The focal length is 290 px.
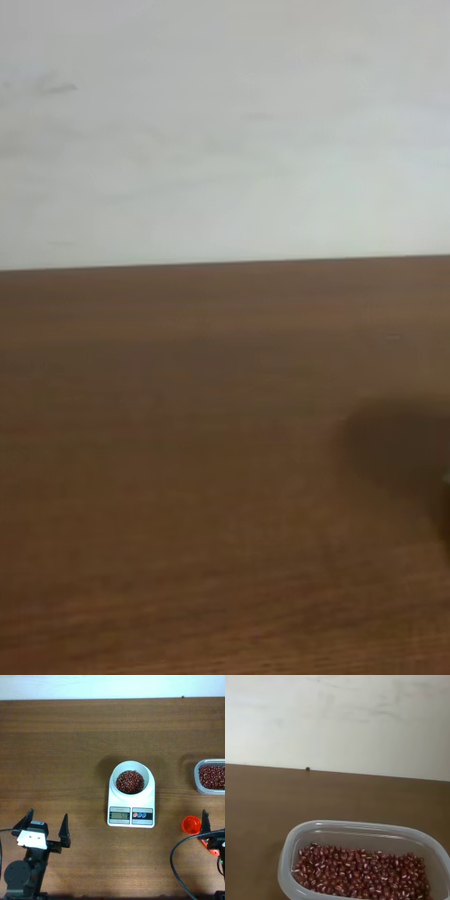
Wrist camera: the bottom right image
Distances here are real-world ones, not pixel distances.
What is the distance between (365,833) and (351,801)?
8.14 inches

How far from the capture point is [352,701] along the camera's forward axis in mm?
577

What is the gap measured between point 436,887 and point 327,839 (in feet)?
0.389

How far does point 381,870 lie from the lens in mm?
301

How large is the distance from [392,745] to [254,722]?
11.35 inches

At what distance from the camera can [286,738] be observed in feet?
1.974

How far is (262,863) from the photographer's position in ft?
1.162

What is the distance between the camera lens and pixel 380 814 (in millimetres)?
496

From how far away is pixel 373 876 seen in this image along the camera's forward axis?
0.291 metres

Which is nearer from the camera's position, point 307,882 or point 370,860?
point 307,882

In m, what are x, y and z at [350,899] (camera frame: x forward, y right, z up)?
(0.224, 0.010, -0.088)

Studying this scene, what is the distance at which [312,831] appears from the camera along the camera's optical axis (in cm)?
30.8

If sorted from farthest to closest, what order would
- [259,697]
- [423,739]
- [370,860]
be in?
[423,739]
[259,697]
[370,860]

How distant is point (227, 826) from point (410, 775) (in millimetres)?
407

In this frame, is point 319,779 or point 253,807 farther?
point 319,779

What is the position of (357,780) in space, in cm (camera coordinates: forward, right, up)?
(61.2, 4.2, 1.4)

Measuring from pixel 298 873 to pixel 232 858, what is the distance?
12.9 centimetres

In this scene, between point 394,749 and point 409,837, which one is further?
point 394,749

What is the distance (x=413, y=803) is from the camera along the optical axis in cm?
54.3

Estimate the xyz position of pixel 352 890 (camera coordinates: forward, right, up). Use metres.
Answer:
(0.269, 0.014, -0.097)

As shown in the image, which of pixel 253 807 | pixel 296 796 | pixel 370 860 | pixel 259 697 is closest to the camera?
pixel 370 860

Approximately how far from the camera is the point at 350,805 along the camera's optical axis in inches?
20.22

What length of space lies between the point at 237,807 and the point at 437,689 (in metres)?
0.433
